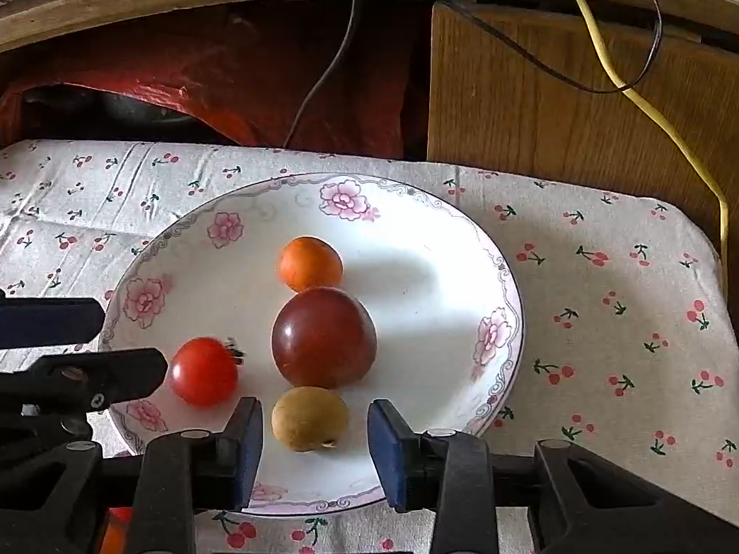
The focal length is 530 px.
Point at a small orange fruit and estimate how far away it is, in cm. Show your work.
Location: (310, 263)
Opposite edges: (276, 267), (340, 259)
Apparent size = sqrt((340 - 276)**2 + (267 - 259)**2) = 64 px
Physical size ~ 3.0 cm
Distance from the camera = focal length * physical size / apparent size = 530 * 3.0 / 64 = 24.8 cm
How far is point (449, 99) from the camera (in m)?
0.279
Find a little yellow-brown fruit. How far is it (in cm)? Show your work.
Location: (310, 417)
Opposite edges: (309, 386), (309, 450)
Apparent size = 450 - 386 = 64 px
Physical size ~ 2.4 cm
Distance from the camera = focal length * physical size / apparent size = 530 * 2.4 / 64 = 19.9 cm
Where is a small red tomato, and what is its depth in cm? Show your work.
Location: (204, 371)
Opposite edges: (183, 400), (225, 347)
Apparent size = sqrt((225 - 183)**2 + (400 - 347)**2) = 68 px
Physical size ~ 2.8 cm
Distance from the camera = focal length * physical size / apparent size = 530 * 2.8 / 68 = 21.8 cm
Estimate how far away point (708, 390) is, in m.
0.188
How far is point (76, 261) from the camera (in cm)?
29.6
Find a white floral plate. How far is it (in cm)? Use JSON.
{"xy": [483, 281], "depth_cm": 22.1}
